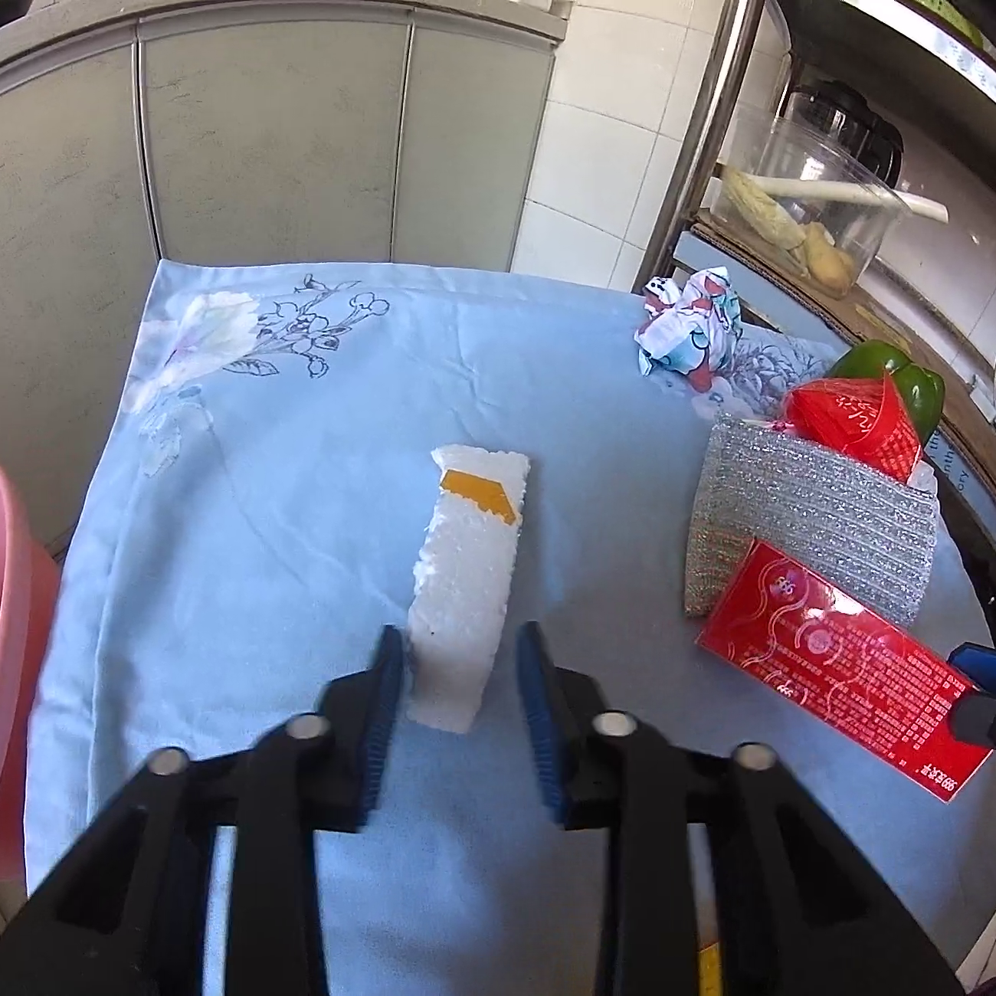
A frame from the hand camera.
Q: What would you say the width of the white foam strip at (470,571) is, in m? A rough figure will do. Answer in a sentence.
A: For the white foam strip at (470,571), the width is 0.03 meters.
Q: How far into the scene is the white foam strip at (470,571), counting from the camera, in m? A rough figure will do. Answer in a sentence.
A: The distance from the camera to the white foam strip at (470,571) is 0.13 meters.
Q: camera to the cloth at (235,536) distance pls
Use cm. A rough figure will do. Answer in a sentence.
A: Seen from the camera, the cloth at (235,536) lies at a depth of 15 centimeters.
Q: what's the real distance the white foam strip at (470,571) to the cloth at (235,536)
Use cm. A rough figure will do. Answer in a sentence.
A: Measured in 3D, the distance from the white foam strip at (470,571) to the cloth at (235,536) is 8 centimeters.
